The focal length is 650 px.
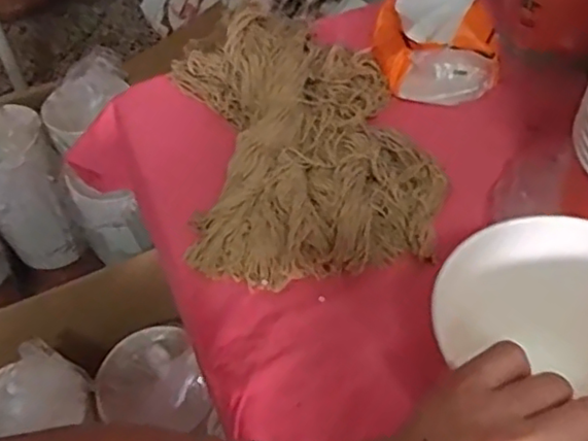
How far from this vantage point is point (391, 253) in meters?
0.579

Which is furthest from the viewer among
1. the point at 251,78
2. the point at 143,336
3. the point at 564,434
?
the point at 143,336

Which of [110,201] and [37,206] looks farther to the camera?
[37,206]

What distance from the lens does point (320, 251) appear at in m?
0.562

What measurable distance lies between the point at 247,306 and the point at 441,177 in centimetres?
21.5

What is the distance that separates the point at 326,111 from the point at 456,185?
0.262 m

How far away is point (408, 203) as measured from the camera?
59.6 centimetres

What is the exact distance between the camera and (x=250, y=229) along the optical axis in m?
0.581

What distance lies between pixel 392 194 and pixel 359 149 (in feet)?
0.165

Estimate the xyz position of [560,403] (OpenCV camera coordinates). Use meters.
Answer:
(0.131, 0.090, 0.320)

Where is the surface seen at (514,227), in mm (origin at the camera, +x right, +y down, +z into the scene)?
(146, 5, 431)

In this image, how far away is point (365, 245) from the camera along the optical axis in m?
0.566

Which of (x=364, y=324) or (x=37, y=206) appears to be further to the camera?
(x=37, y=206)

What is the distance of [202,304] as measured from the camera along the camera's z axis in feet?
1.858

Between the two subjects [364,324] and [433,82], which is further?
[433,82]

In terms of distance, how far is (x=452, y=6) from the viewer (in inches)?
27.28

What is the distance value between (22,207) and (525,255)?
1031 millimetres

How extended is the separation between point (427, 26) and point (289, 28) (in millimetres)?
163

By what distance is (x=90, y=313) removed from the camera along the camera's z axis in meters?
0.952

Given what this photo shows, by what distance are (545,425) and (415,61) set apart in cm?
48.1

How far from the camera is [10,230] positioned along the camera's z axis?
4.116ft

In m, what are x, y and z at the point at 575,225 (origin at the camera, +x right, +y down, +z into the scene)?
(0.184, 0.003, 0.428)

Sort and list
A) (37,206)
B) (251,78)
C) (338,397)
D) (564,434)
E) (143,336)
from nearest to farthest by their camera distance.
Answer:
(564,434) → (338,397) → (251,78) → (143,336) → (37,206)
